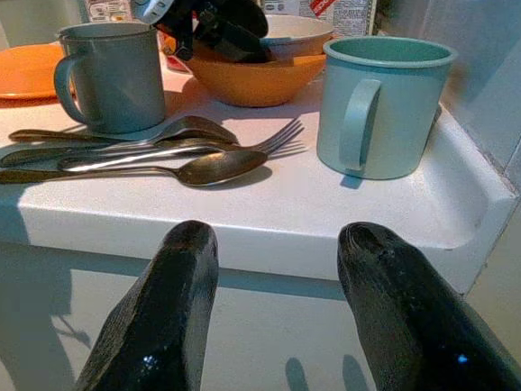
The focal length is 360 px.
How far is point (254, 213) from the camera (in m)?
0.224
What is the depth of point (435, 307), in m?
0.063
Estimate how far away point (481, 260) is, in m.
0.200
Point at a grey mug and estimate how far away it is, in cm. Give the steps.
Position in the image: (114, 77)
Opposite edges: (55, 84), (160, 72)
Size in the image = sqrt((160 - 55)**2 + (84 - 72)**2) = 106 px
Physical size ~ 8.6 cm
Distance = focal length * physical size / size in the image = 360 * 8.6 / 106 = 29.2 cm
